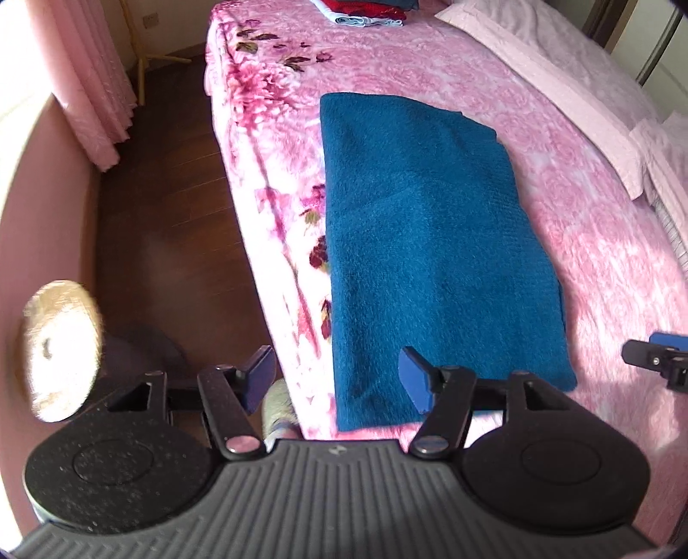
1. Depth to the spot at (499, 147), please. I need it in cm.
42.5
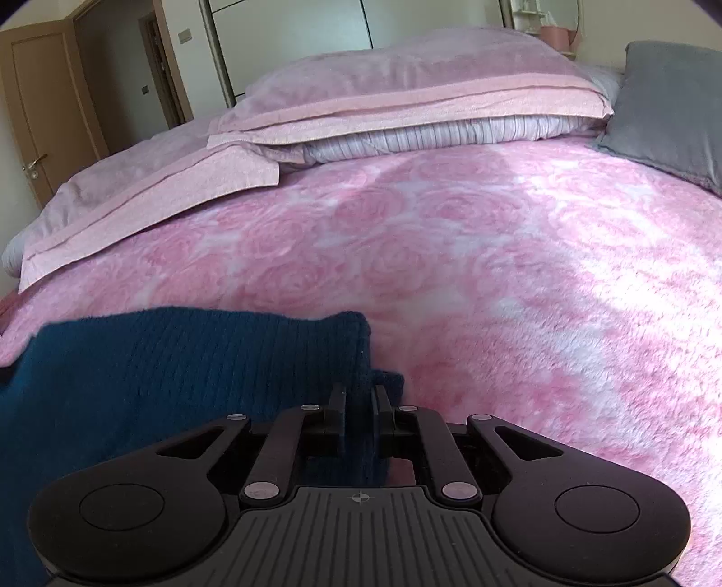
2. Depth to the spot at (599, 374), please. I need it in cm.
15.8
